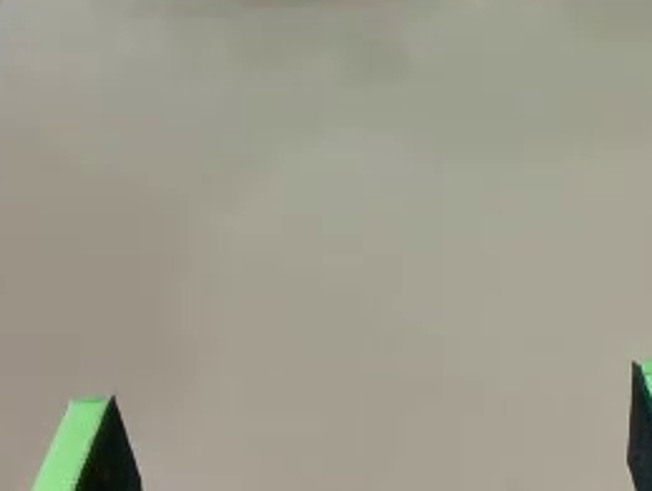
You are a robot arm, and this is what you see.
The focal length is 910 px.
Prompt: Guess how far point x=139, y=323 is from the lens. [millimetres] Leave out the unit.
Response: 549

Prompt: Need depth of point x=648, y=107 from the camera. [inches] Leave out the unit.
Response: 20.9

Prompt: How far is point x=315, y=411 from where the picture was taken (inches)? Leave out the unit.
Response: 20.1

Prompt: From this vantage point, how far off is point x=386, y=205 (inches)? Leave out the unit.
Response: 21.4

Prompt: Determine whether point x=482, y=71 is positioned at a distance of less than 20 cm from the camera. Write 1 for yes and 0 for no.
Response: 0

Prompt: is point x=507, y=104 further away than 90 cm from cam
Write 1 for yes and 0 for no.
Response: 0

